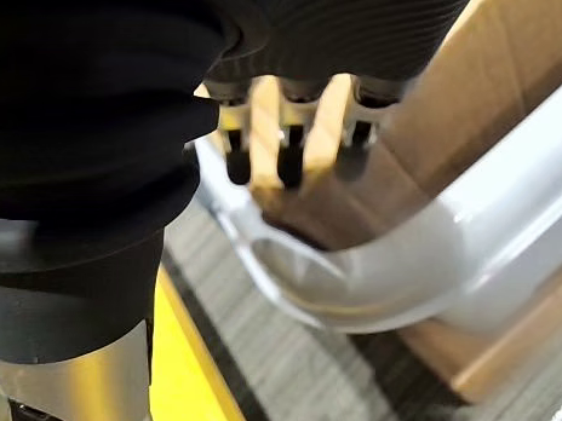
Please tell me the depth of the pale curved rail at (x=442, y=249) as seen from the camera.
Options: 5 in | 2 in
5 in
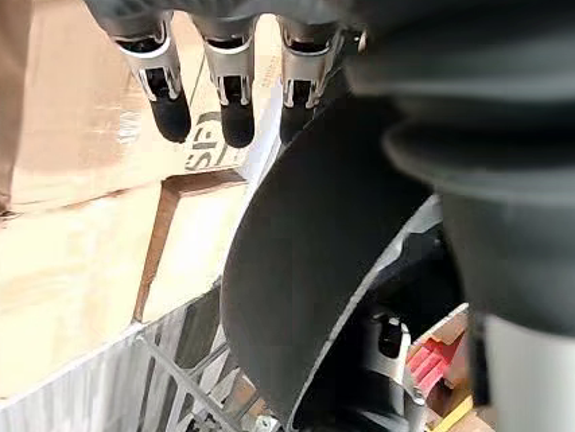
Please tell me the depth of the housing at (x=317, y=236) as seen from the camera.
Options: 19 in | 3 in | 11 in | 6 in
3 in
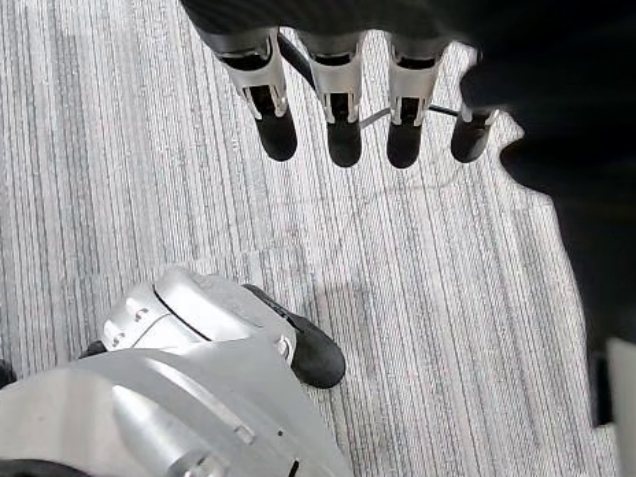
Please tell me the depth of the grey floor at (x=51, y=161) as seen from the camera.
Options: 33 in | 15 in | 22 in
22 in
